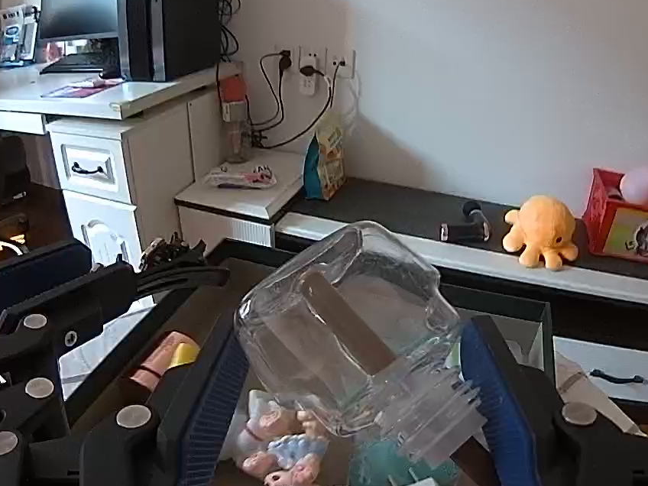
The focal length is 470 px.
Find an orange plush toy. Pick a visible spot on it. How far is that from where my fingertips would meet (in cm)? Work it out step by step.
Where the fingertips would meet: pixel (355, 337), depth ≈ 12.9 cm
Orange plush toy: pixel (545, 226), depth ≈ 103.5 cm
Ahead = object depth - fingertip depth = 103.5 - 12.9 = 90.6 cm
Right of the fingertips ≈ 44.9 cm
Down from the fingertips ≈ 0.9 cm
Total distance = √(ahead² + right² + down²) = √(90.6² + 44.9² + 0.9²) = 101.1 cm
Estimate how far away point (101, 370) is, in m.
0.26
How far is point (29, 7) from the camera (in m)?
1.60
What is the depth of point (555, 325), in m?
1.01
